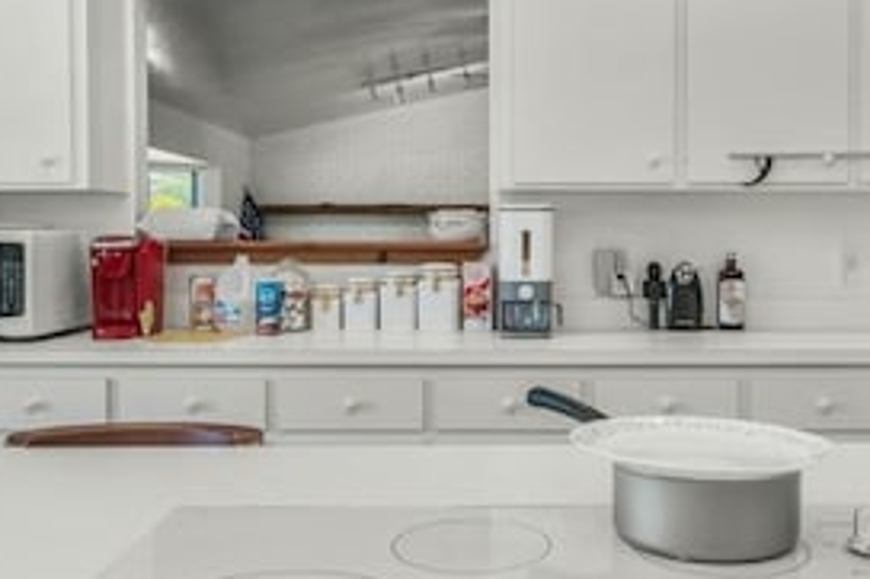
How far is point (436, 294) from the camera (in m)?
2.648
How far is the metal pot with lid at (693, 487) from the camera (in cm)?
75.2
